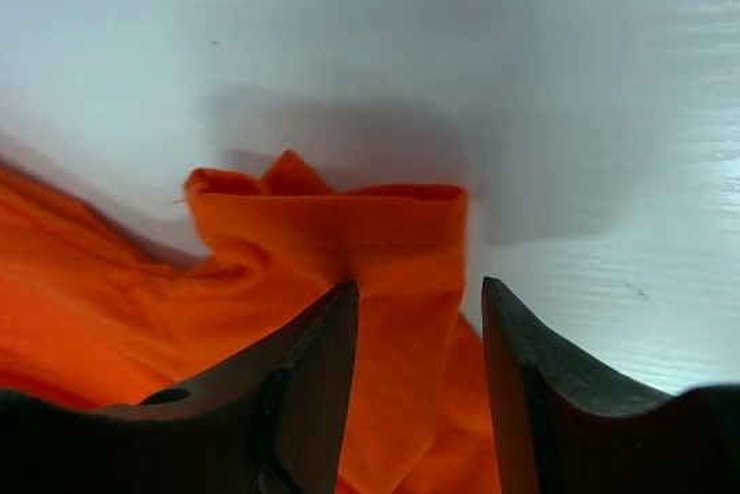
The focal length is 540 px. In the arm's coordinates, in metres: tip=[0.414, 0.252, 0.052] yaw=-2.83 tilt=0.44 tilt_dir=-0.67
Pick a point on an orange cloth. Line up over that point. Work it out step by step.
Orange cloth: pixel (102, 325)
Spot straight below the gripper: (422, 284)
Gap right in the picture ~ -0.103 m
Gap up in the picture ~ -0.024 m
Picture right, in the arm's axes = (cos(yaw), sin(yaw)) = (cos(-2.83), sin(-2.83)) = (-0.952, -0.307)
Picture up, in the arm's axes = (-sin(yaw), cos(yaw)) = (0.307, -0.952)
Move = gap right * picture right + gap up * picture up = -0.103 * (-0.952, -0.307) + (-0.024) * (0.307, -0.952) = (0.091, 0.054) m
Goal = tip + move = (0.414, 0.252) + (0.091, 0.054) = (0.505, 0.306) m
Distance to move = sqrt(0.091**2 + 0.054**2) = 0.106 m
Lined up to begin with (within 0.02 m)? 0.106 >= 0.02, so no
